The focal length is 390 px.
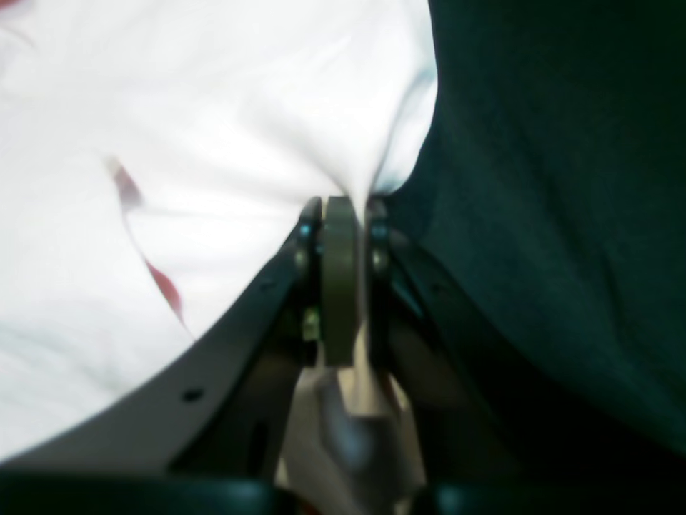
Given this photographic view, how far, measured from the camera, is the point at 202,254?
5.63 inches

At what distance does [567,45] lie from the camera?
0.149 metres

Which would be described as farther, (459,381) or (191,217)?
(191,217)

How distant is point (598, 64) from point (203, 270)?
0.167 metres

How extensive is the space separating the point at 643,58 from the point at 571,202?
0.197ft

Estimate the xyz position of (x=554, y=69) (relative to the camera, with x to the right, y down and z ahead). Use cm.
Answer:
(8.2, -7.3, 14.9)

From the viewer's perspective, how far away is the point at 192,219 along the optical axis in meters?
0.146

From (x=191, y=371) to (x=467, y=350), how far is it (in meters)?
0.045

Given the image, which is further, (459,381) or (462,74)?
(462,74)

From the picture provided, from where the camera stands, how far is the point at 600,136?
0.474 feet

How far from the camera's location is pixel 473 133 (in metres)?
0.154

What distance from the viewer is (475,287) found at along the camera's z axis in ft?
0.495

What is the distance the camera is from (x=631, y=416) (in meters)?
0.139

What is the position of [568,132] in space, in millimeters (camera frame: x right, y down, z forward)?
(86, -48, 147)

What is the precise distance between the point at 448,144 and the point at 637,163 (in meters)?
0.069

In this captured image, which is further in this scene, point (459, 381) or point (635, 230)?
point (635, 230)

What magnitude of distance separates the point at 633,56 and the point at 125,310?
0.704 feet

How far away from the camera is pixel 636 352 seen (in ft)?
0.455

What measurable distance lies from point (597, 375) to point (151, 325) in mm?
166

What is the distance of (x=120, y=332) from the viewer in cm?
15.2

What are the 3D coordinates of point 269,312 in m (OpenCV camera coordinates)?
(-0.015, 0.011, 0.078)
